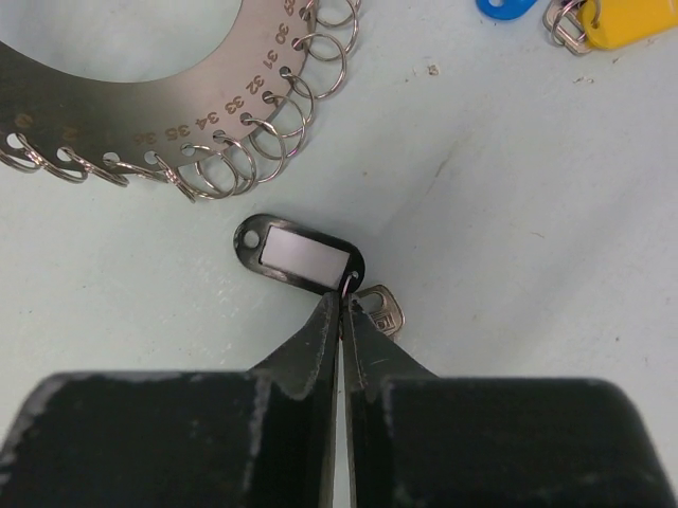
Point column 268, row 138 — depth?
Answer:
approximately 15.1 centimetres
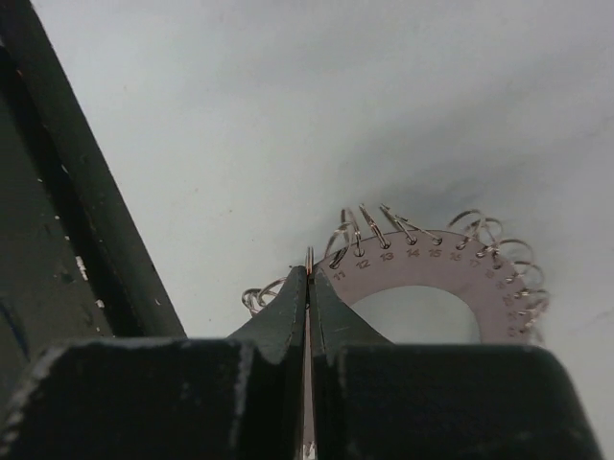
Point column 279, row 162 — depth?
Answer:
approximately 20.8 centimetres
